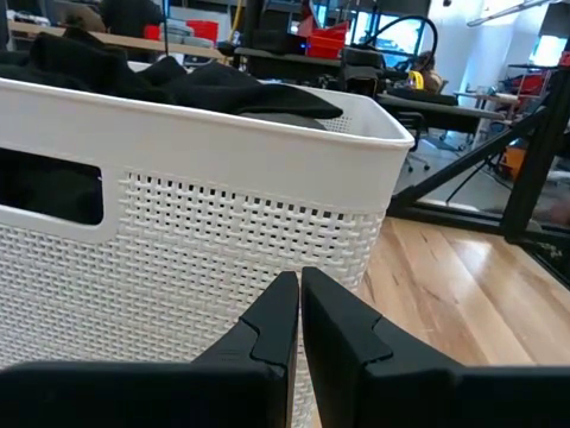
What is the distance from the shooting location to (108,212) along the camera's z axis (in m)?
0.145

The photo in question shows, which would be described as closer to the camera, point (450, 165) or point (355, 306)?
point (355, 306)

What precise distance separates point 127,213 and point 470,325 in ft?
1.395

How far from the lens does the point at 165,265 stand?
0.494 feet

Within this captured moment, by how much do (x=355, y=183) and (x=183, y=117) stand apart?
0.061 meters

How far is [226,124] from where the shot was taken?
0.410ft

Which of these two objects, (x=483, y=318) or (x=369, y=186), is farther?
(x=483, y=318)

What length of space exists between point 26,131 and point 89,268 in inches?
2.28

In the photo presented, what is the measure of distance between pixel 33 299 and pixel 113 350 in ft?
0.140

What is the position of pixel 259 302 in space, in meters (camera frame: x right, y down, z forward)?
(-0.005, 0.018, 0.079)

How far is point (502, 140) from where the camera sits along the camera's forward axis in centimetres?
69.0

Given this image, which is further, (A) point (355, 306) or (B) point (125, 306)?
(B) point (125, 306)

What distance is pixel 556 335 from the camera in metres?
0.454

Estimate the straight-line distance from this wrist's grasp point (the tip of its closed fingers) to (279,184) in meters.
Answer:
0.038

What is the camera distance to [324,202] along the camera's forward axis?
133 mm

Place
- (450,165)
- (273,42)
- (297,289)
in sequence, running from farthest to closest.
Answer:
1. (273,42)
2. (450,165)
3. (297,289)

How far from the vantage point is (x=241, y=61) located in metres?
1.085

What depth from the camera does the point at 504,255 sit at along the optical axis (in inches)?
26.72

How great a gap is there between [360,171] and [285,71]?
996 mm

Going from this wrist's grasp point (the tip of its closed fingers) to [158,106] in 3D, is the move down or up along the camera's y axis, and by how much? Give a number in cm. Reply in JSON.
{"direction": "up", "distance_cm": 5.6}

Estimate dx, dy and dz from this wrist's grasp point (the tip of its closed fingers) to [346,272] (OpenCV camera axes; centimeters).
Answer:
(1.7, 0.1, 3.3)

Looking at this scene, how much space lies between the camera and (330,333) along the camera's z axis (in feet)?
0.242

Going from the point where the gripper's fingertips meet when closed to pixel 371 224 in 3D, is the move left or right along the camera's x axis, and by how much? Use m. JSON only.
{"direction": "right", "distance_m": 0.025}

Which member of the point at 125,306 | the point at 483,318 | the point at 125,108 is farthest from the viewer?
the point at 483,318

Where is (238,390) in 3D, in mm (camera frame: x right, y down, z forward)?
(-4, 16, 34)

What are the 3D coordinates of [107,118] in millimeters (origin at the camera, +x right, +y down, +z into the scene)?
(-61, -33, 129)
